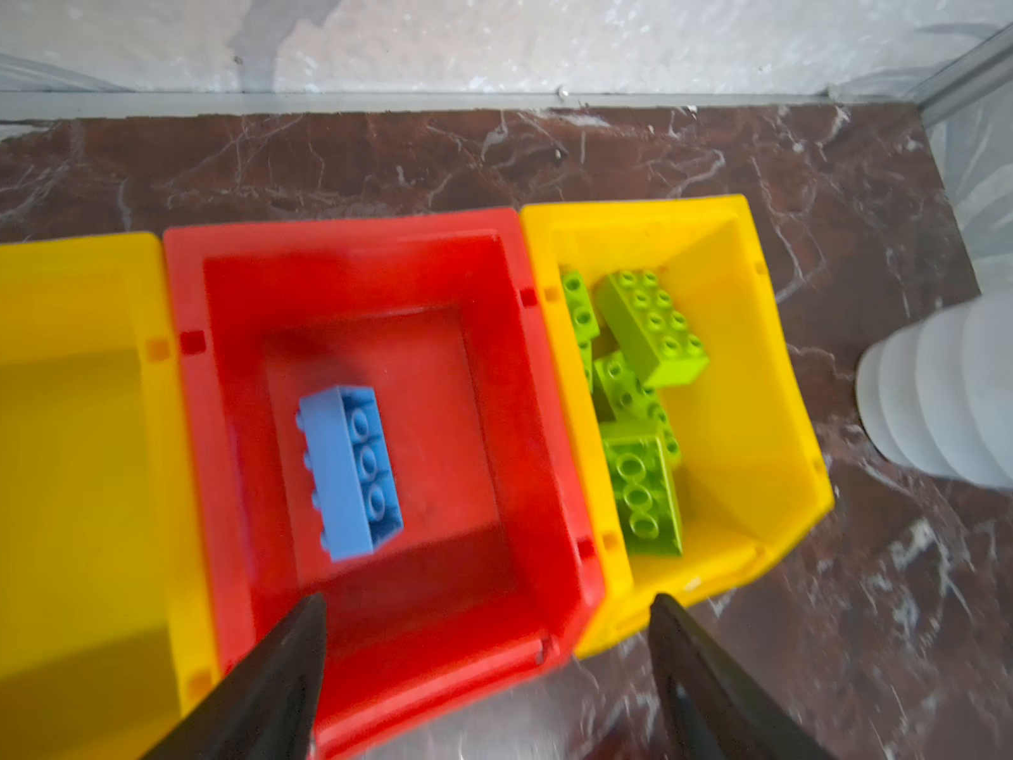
depth to the studs-up brick at [667, 354] = 8 in
the studs-up brick at [667, 354] major axis length = 3 in
lens-to-blue studded plastic brick at [355, 497] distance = 7 in
